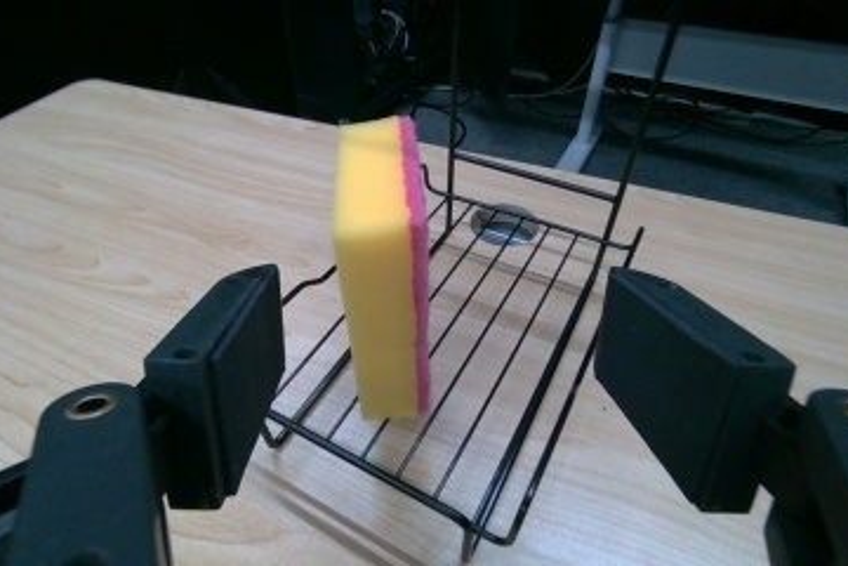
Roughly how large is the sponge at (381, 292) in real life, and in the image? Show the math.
Physical size ≈ 12.5 cm
Opposite edges: (381, 119), (381, 418)
Size in the image = 418 - 119 = 299 px
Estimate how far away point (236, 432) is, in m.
0.07
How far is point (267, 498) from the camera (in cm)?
24.2
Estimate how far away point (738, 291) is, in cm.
31.9
